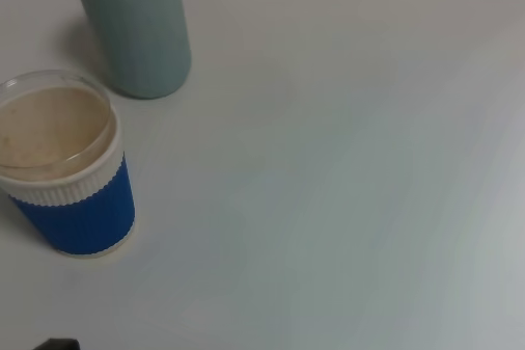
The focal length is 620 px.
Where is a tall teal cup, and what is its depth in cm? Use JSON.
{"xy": [139, 42], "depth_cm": 41.5}
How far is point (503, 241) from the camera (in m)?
0.410
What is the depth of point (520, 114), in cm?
48.7
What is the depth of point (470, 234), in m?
0.413
